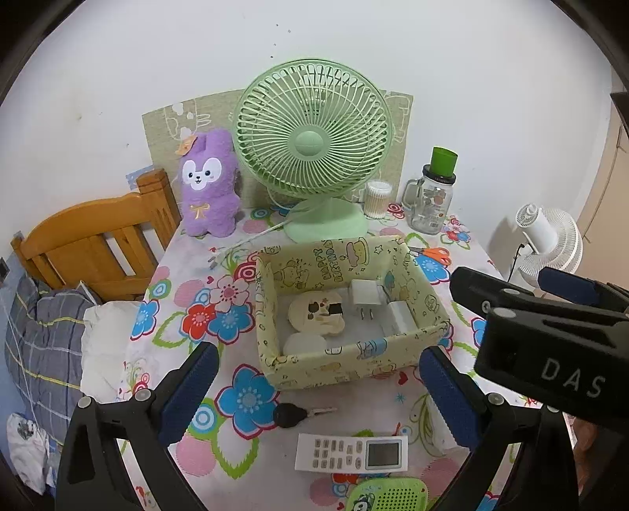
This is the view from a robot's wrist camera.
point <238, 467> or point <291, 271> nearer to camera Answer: point <238, 467>
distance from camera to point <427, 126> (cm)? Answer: approximately 45.4 cm
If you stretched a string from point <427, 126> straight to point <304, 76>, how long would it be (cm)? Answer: approximately 38.5 cm
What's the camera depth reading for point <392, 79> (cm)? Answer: approximately 37.1 cm
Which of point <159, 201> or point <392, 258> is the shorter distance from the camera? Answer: point <392, 258>
